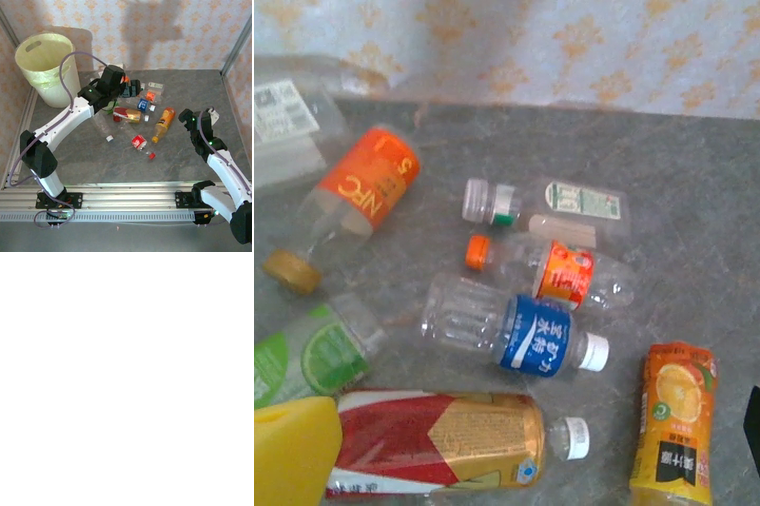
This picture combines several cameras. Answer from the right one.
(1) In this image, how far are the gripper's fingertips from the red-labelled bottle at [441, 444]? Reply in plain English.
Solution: The gap is 20.3 centimetres.
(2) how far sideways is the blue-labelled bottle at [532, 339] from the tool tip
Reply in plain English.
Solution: 0.6 centimetres left or so.
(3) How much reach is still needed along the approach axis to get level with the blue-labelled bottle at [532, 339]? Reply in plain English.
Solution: Approximately 19.0 centimetres.
